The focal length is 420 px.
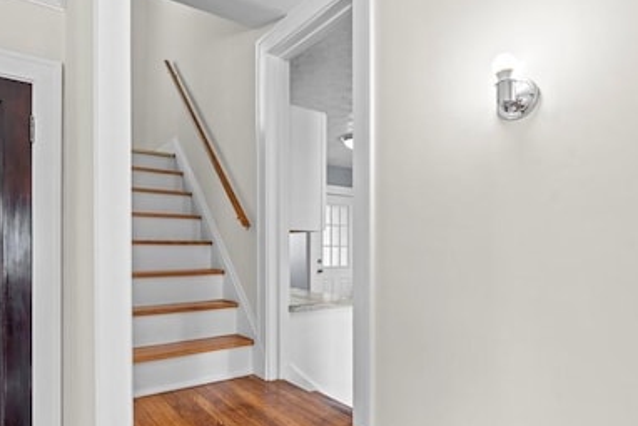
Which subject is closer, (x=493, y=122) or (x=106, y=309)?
(x=106, y=309)

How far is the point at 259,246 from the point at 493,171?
4.62 ft

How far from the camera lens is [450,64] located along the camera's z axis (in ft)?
4.92

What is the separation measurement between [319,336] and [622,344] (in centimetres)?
226

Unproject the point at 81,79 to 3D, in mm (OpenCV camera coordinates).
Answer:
(-841, -461, 1508)

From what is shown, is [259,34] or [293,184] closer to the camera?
[259,34]

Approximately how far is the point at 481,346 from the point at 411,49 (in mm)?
1074

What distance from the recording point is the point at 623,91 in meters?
1.08

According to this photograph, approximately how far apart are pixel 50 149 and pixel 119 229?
1.15m

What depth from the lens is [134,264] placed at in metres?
2.57

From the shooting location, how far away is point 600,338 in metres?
1.07

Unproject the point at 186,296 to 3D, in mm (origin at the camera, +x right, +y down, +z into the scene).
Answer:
(-850, 539, 2617)

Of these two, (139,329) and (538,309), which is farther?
(139,329)

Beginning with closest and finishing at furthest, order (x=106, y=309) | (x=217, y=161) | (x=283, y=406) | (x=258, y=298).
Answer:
(x=106, y=309), (x=283, y=406), (x=258, y=298), (x=217, y=161)

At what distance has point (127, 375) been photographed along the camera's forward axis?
1.16 meters

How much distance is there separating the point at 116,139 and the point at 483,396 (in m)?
1.35

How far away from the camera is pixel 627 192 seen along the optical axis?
3.46 feet

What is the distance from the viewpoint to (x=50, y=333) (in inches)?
75.5

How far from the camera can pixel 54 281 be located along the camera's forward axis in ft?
6.40

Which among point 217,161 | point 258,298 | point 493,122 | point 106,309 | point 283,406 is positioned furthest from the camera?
point 217,161

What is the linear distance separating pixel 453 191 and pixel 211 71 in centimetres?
225

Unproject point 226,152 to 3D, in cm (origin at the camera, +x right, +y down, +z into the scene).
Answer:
(-63, -39, 287)

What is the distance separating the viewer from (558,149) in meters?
1.19
